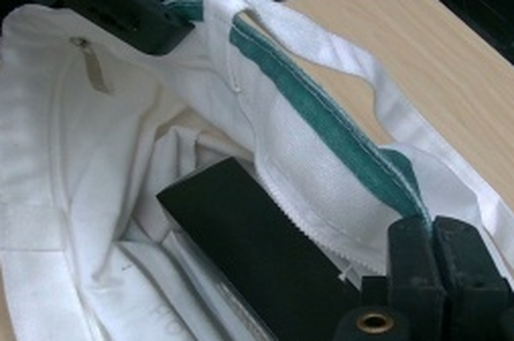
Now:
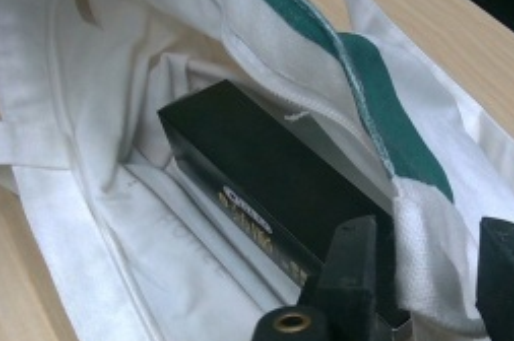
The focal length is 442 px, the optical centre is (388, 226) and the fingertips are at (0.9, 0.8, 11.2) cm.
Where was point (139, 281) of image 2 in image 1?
out of view
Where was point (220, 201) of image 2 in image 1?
[219, 292]
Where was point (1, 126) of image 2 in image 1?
out of view
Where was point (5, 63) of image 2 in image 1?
[3, 138]
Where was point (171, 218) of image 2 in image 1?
[165, 310]
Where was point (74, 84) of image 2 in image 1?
[75, 153]
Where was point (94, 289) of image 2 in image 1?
out of view
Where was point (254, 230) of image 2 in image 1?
[253, 329]
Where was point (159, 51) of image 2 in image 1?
[168, 120]
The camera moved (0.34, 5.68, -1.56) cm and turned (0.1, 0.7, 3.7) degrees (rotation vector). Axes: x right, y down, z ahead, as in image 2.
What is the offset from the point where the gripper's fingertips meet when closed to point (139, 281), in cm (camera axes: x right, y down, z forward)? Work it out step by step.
In image 1: out of view, so can't triangulate
Estimated depth ≈ 22.6 cm
Right of the camera = (x - centre x) * depth / focal length = (139 - 388) * 22.6 / 442 = -12.7 cm
Down from the camera = (y - centre y) * depth / focal length = (281 - 226) * 22.6 / 442 = 2.8 cm
From the fingertips = (right, down, depth) - fingertips = (-12.7, 2.8, 22.6) - (0.9, 0.8, 11.2) = (-13.6, 2.0, 11.4) cm
Is that point where the fingertips would close? no
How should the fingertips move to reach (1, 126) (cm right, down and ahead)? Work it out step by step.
In image 1: out of view, so can't triangulate
Estimated depth ≈ 23.0 cm
Right of the camera ≈ -20.3 cm
Down from the camera ≈ -5.3 cm
From the fingertips = (right, down, depth) - fingertips = (-20.3, -5.3, 23.0) - (0.9, 0.8, 11.2) = (-21.2, -6.1, 11.8) cm
Is that point where the fingertips would close? no
